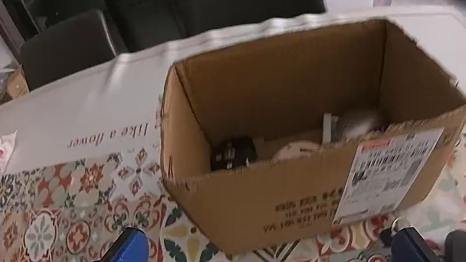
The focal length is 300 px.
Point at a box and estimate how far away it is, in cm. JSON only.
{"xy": [269, 91], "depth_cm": 32.9}
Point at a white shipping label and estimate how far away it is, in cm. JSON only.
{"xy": [387, 164], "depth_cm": 21.4}
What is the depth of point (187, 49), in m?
0.579
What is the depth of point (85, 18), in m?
0.603
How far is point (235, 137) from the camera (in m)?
0.367
